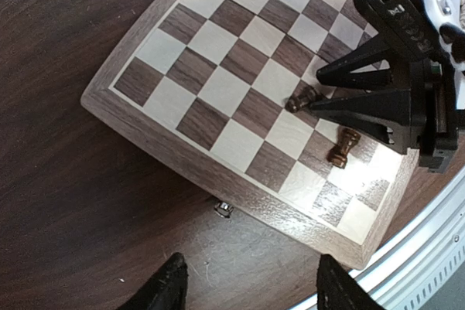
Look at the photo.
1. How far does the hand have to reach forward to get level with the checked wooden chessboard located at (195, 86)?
The fingertips would draw level with the checked wooden chessboard located at (195, 86) after a forward move of 12.8cm.
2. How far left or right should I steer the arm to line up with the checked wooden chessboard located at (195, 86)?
For the fingers to line up with the checked wooden chessboard located at (195, 86), the hand should shift 4.4cm left.
